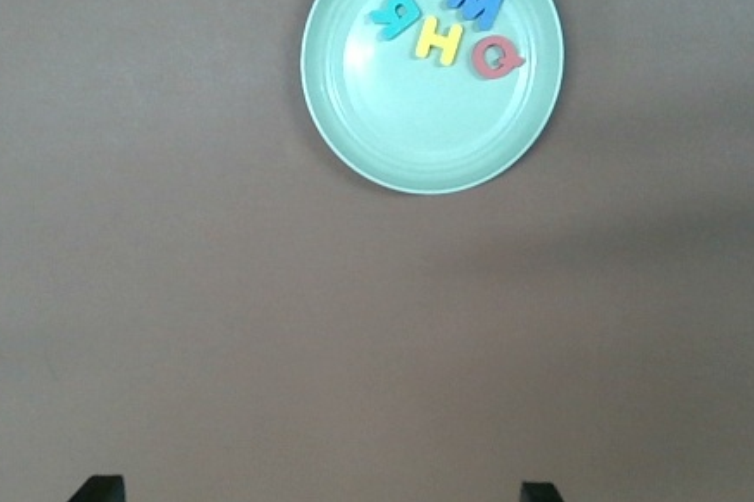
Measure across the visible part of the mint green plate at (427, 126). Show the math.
Real size ~ 19.9 cm
Opposite edges: (301, 57), (561, 57)
Apparent size = 561 - 301 = 260 px
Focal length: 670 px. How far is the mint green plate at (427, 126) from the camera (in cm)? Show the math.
Distance from the camera = focal length * real size / apparent size = 670 * 19.9 / 260 = 51.3 cm
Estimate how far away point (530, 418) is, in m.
0.607
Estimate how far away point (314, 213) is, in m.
0.569
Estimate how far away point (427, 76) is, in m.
0.532
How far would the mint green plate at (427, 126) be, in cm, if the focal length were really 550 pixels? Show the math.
Distance from the camera = focal length * real size / apparent size = 550 * 19.9 / 260 = 42.1 cm
